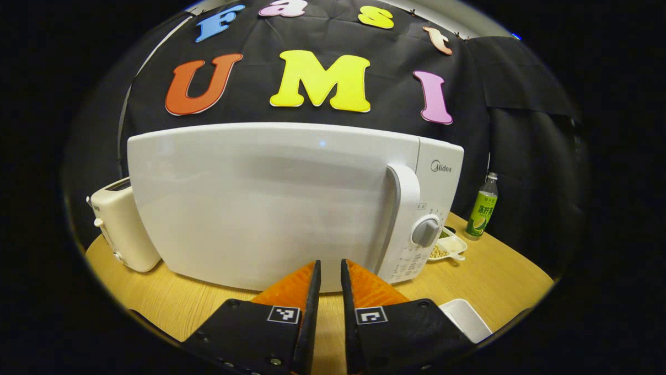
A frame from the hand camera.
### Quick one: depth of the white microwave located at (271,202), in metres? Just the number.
0.149

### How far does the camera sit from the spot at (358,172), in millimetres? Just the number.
151

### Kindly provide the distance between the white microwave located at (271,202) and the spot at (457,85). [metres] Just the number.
0.998

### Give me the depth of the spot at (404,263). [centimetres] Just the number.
20.4

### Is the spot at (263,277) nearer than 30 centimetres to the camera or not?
yes

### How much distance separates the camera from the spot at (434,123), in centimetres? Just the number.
59.9

